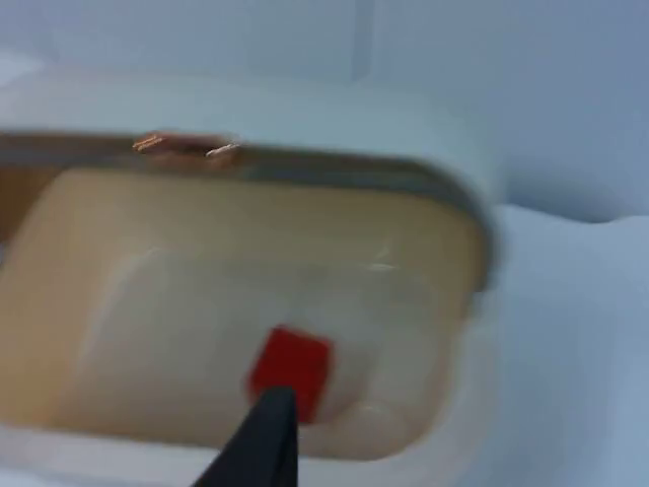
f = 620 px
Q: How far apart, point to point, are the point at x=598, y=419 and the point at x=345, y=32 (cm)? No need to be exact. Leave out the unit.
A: 38
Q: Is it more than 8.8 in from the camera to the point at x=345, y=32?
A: yes
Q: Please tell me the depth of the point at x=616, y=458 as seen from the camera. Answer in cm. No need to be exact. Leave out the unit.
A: 48
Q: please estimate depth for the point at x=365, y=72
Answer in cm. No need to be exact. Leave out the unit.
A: 56
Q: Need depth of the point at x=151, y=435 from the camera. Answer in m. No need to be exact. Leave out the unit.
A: 0.49
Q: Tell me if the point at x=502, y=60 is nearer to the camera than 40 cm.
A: no
